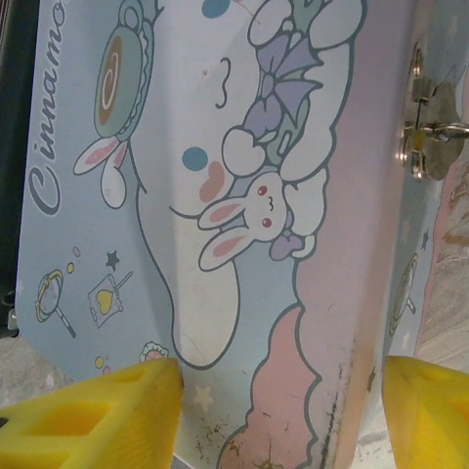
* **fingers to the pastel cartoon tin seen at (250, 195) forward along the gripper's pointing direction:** 1.1 centimetres
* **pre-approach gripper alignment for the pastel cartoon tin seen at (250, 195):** 0.6 centimetres to the left, then 4.3 centimetres up
